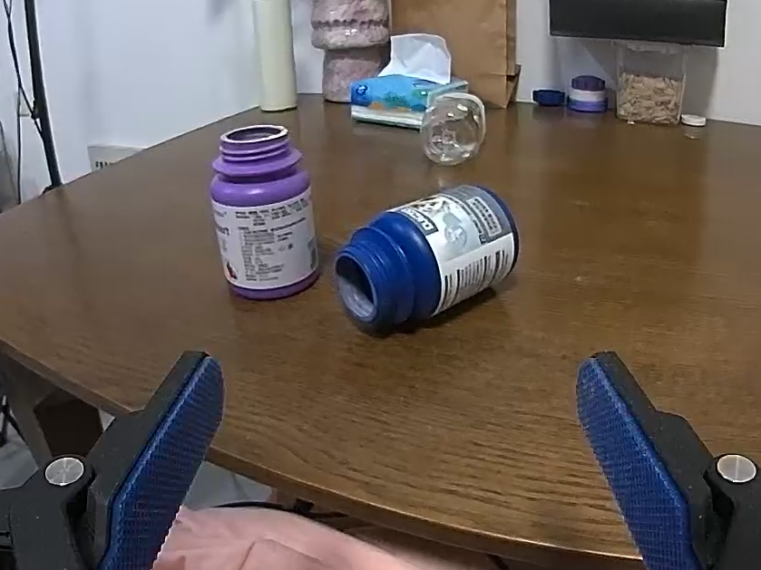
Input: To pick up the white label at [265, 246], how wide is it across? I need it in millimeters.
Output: about 60 mm
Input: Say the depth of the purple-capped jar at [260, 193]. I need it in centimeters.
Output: about 31.6 cm
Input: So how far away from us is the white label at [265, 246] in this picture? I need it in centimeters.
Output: about 32.6 cm
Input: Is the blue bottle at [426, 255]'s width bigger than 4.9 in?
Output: no
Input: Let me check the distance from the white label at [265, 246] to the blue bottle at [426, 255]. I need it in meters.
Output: about 0.102 m
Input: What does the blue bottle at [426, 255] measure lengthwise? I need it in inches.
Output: about 4.3 in
